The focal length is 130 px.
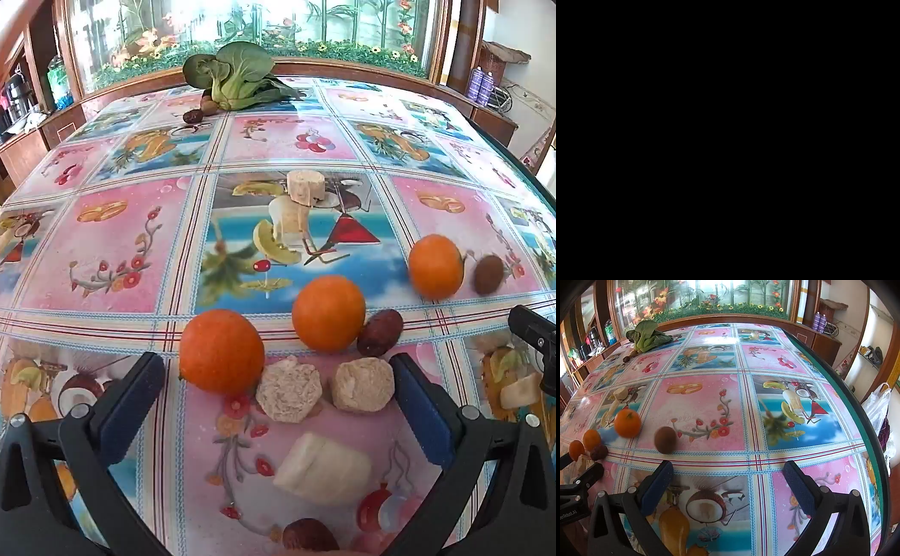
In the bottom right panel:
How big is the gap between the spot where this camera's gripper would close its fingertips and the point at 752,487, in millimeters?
40

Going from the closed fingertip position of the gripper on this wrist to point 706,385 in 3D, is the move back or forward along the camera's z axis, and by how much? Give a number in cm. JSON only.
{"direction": "forward", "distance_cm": 4.5}

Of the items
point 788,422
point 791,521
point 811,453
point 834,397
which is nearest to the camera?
point 791,521

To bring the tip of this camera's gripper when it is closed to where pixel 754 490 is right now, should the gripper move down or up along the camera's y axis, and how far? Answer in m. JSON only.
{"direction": "down", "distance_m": 0.018}

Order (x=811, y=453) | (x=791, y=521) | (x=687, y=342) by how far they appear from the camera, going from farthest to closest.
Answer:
(x=687, y=342), (x=811, y=453), (x=791, y=521)

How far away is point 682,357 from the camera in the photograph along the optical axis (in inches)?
9.20

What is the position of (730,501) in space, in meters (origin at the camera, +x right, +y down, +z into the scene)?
(0.001, 0.062, 0.091)

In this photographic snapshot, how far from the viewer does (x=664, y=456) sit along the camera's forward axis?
0.113 m

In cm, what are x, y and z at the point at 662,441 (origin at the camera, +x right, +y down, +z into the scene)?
(-5.8, 1.6, 10.4)

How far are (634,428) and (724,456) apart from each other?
105 mm

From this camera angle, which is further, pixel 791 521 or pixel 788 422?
pixel 788 422

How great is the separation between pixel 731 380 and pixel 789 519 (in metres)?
0.180

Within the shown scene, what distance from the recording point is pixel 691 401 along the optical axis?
156mm

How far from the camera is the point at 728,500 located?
9.1 cm

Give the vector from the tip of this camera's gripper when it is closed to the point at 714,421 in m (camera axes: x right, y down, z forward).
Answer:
(-0.016, -0.039, 0.009)

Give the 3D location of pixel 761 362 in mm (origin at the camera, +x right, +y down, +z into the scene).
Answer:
(61, -113, 219)

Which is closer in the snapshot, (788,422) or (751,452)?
(751,452)

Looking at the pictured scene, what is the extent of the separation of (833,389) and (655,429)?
0.299m

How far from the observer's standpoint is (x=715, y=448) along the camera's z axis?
12.0 centimetres

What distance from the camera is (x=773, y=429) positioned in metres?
0.132

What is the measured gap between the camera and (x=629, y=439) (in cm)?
12.2

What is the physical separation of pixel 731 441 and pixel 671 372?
16.3 centimetres

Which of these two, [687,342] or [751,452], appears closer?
[751,452]

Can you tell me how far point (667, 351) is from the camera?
266 millimetres

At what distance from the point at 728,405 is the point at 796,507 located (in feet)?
0.423

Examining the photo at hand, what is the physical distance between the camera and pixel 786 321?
0.834m
